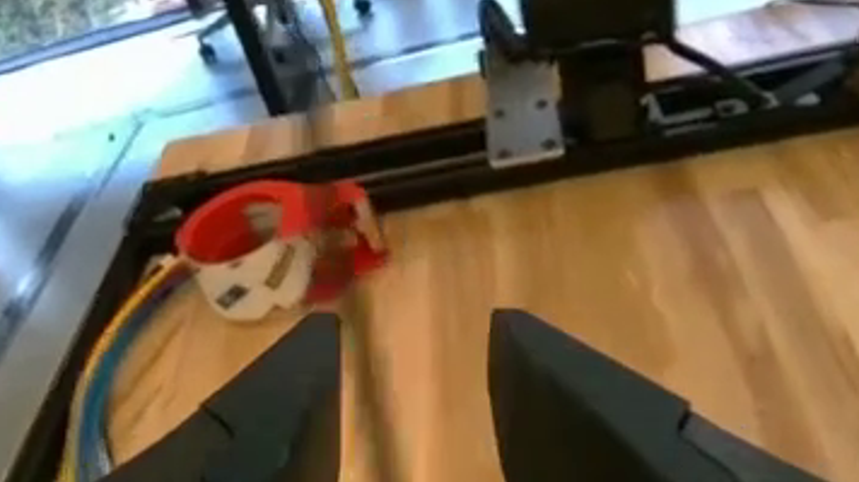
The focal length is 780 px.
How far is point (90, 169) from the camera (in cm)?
272.4
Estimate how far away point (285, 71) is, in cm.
247.1
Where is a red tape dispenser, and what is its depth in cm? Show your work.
Location: (276, 256)
Endpoints: (263, 181), (296, 305)
Apparent size = √((296 - 263)² + (305 - 181)²) = 128 px
True size ≈ 8.9 cm
Depth = focal length × true size / apparent size = 780 × 8.9 / 128 = 54.2 cm
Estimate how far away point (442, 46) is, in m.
2.554
